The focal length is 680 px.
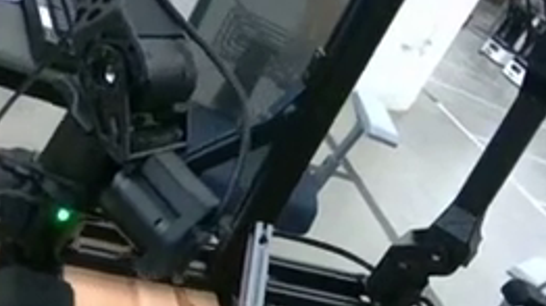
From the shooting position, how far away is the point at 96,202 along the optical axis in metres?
0.475

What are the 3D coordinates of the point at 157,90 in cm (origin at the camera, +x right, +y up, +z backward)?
(-7.4, 3.9, -42.7)

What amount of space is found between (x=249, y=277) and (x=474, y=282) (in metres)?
2.701

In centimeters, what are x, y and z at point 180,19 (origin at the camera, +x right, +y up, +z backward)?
(-6.3, 8.7, -45.7)

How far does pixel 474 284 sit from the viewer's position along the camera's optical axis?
3171mm

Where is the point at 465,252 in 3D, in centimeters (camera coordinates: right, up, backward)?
(22.4, -11.9, -80.8)

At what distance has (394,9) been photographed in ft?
1.998

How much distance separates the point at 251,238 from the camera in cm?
72.3

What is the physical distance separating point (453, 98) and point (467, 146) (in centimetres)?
52.2

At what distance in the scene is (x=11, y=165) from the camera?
0.481m

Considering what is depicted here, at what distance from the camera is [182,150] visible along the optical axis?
47.1 centimetres

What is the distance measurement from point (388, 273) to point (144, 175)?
482mm

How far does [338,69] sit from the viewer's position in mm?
638

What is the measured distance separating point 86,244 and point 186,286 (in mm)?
121

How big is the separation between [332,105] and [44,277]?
0.319 m

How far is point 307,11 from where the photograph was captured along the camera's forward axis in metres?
2.071

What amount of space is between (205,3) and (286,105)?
4.374 ft

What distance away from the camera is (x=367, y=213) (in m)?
3.293
